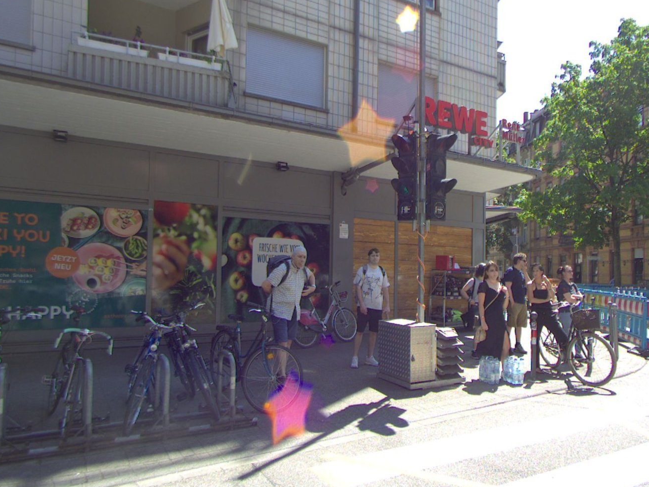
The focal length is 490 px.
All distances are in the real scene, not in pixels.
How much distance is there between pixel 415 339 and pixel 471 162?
205 inches

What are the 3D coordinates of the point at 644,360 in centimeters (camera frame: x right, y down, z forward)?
(555, 195, 817)

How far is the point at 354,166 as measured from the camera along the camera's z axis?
1020cm

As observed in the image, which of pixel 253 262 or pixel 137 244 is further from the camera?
pixel 253 262

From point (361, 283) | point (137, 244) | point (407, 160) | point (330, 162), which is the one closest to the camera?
point (407, 160)

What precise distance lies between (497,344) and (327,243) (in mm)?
4513

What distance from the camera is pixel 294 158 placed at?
993 cm

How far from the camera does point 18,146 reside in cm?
788

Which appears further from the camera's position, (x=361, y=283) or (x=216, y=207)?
(x=216, y=207)

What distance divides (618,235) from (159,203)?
39.4 meters

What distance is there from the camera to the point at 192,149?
9.14m

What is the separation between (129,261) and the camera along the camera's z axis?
337 inches

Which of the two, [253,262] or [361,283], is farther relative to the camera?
[253,262]

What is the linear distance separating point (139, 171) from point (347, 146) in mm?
3692

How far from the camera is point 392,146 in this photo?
29.9 ft

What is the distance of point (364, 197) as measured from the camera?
35.8 ft

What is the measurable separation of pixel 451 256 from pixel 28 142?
853 centimetres

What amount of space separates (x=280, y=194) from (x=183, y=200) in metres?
1.90

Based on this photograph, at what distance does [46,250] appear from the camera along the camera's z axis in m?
8.02

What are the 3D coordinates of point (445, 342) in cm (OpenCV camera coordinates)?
(164, 128, 650)

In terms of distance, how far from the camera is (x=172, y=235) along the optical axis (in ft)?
29.4

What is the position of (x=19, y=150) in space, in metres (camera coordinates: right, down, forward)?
(-4.73, -1.39, 7.91)

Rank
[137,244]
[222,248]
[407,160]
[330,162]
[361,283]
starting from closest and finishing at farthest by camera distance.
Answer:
1. [407,160]
2. [361,283]
3. [137,244]
4. [222,248]
5. [330,162]
